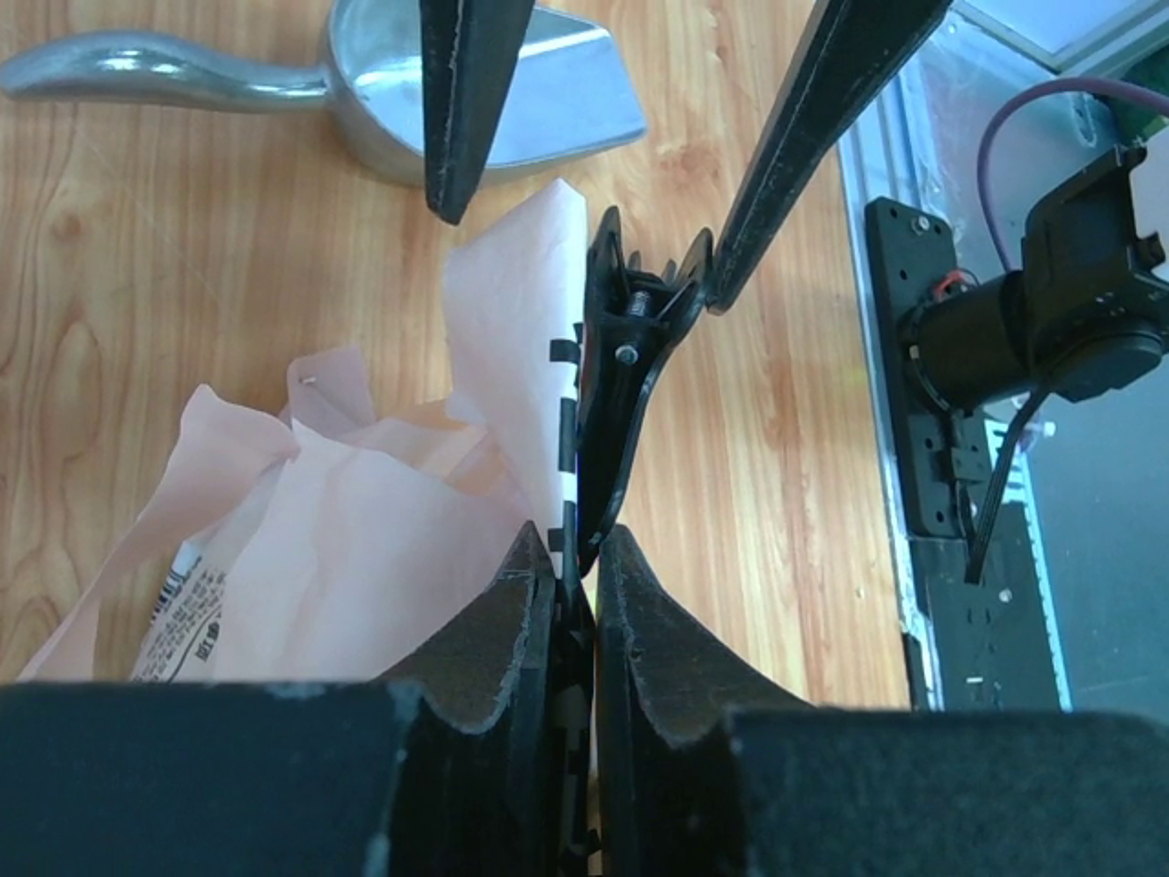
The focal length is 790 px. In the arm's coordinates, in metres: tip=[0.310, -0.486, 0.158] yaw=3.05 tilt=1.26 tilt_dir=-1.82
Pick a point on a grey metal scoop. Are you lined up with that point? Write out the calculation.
Grey metal scoop: pixel (572, 117)
Spot straight below the gripper: (387, 615)
Error right in the picture ≈ 0.050 m
Error up in the picture ≈ 0.203 m
Picture right, in the arm's axes = (cos(yaw), sin(yaw)) = (cos(3.05), sin(3.05)) = (-0.996, 0.091)
Picture up, in the arm's axes = (-sin(yaw), cos(yaw)) = (-0.091, -0.996)
Move = error right × picture right + error up × picture up = 0.050 × (-0.996, 0.091) + 0.203 × (-0.091, -0.996) = (-0.068, -0.198) m
Goal = tip + move = (0.310, -0.486) + (-0.068, -0.198) = (0.242, -0.684) m
Distance to move = √((-0.068)² + (-0.198)²) = 0.209 m
Lined up (within 0.02 m)? 0.209 ≥ 0.02, so no
